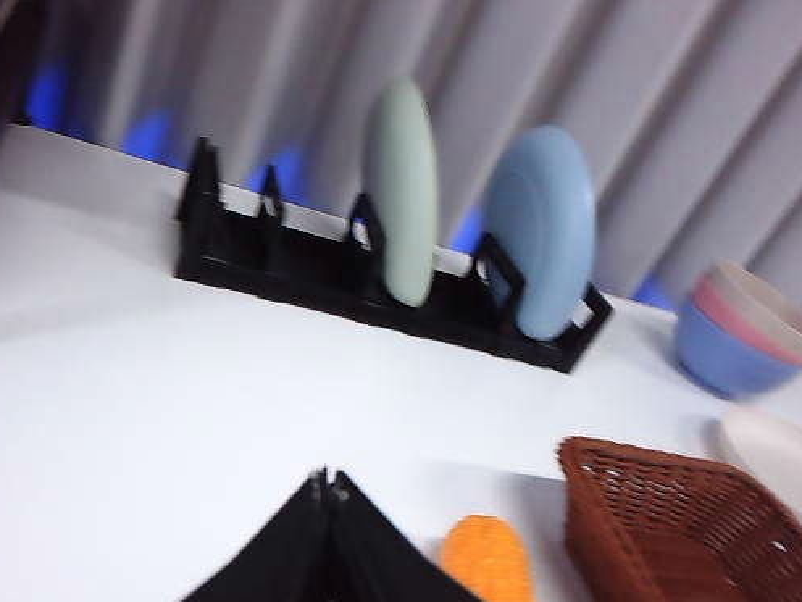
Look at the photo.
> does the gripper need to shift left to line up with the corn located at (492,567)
No.
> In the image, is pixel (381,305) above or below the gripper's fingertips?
Above.
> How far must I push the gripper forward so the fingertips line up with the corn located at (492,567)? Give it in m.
0.20 metres.
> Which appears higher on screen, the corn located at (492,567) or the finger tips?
The finger tips.
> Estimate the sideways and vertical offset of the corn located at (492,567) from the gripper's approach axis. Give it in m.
Right by 0.08 metres, down by 0.17 metres.
